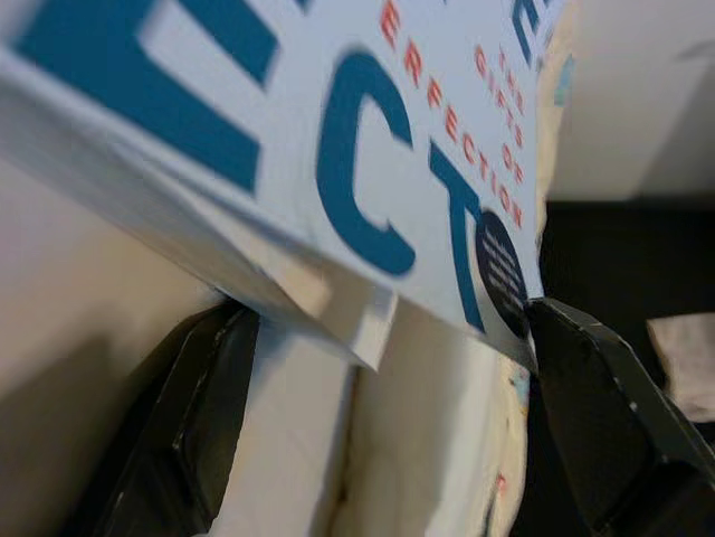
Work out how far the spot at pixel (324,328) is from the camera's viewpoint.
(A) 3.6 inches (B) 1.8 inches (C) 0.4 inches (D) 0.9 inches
A

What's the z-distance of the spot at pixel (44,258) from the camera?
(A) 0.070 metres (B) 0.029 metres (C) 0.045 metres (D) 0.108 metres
A

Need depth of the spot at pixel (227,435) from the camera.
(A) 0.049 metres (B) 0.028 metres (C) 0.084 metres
C

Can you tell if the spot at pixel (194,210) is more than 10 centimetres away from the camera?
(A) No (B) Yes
A

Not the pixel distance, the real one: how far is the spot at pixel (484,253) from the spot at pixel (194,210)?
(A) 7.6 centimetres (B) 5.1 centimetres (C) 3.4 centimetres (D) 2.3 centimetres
A

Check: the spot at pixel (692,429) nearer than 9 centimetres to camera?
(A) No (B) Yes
B

